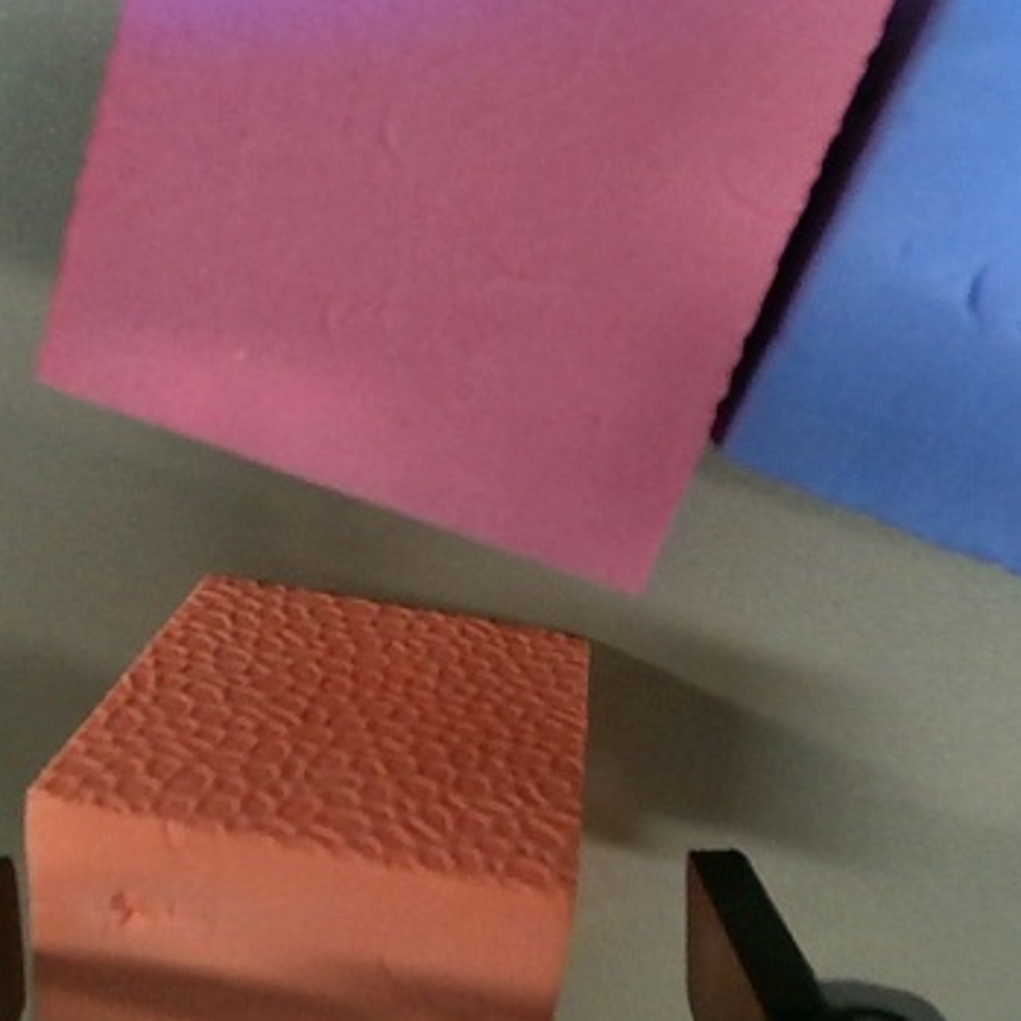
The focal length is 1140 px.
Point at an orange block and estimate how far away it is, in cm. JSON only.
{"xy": [302, 838], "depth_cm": 11.7}
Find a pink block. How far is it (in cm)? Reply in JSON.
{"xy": [492, 54], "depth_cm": 8.9}
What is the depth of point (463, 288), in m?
0.094
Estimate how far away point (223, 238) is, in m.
0.097
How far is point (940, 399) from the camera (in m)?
0.086
